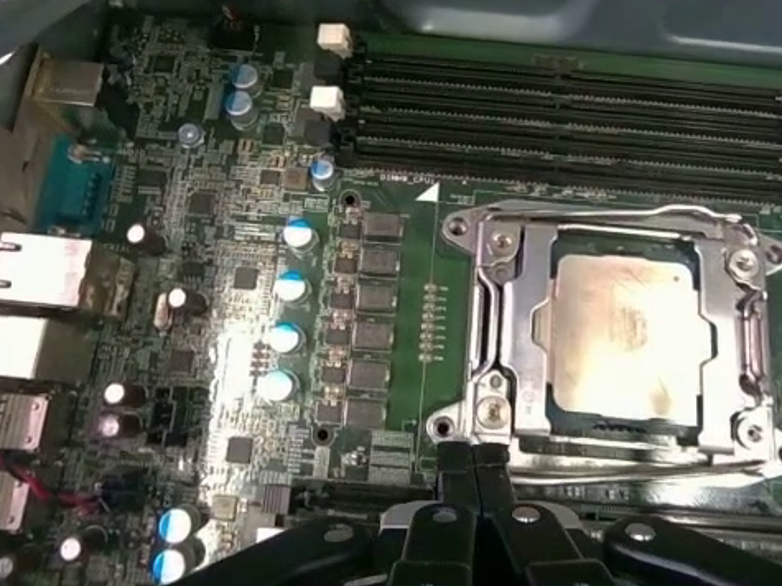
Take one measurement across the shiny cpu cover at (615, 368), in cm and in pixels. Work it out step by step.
Physical size ≈ 7.5 cm
Endpoints: (615, 209), (615, 481)
Apparent size = 481 - 209 = 272 px
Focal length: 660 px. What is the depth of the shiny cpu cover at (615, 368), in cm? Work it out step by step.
Distance from the camera = focal length · physical size / apparent size = 660 · 7.5 / 272 = 18.2 cm
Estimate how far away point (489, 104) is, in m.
0.198
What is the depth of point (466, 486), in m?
0.131
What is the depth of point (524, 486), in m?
0.170
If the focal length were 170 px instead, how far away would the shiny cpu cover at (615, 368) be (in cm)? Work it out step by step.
Distance from the camera = focal length · physical size / apparent size = 170 · 7.5 / 272 = 4.7 cm
